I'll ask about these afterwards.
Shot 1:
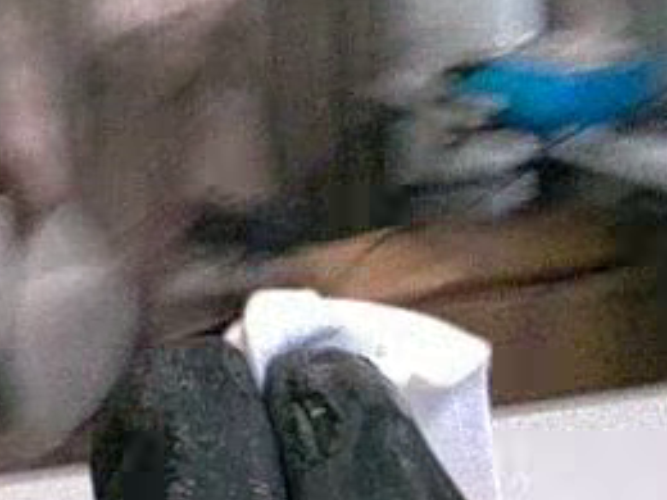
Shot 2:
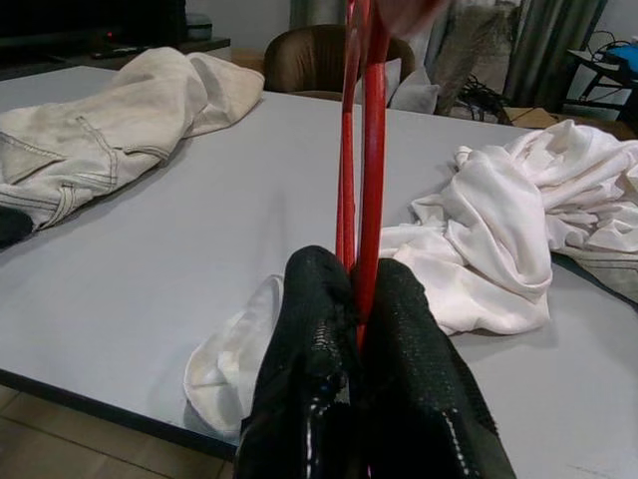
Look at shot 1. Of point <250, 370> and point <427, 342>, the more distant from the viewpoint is point <427, 342>.
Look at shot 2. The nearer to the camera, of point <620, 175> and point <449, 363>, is point <449, 363>.
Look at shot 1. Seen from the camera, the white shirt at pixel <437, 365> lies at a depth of 11.5 centimeters.
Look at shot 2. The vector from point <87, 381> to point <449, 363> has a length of 22.4 centimeters.
